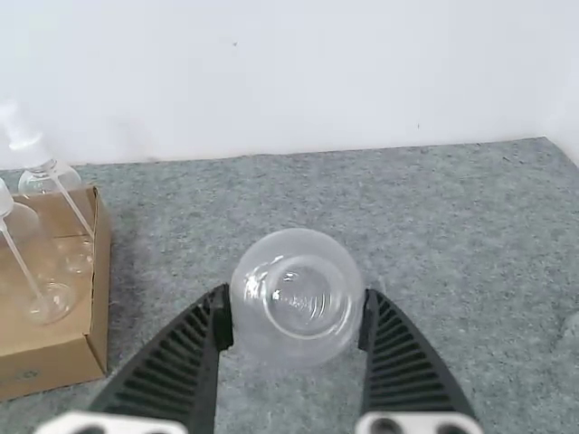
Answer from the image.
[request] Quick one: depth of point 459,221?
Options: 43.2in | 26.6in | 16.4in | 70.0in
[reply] 16.4in
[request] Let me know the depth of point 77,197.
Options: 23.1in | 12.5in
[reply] 12.5in
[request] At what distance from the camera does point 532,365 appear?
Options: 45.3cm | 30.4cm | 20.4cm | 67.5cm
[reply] 30.4cm
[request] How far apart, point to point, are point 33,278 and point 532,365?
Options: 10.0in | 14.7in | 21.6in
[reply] 14.7in
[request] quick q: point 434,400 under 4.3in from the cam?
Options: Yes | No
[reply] Yes
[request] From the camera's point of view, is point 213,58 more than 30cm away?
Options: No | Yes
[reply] Yes
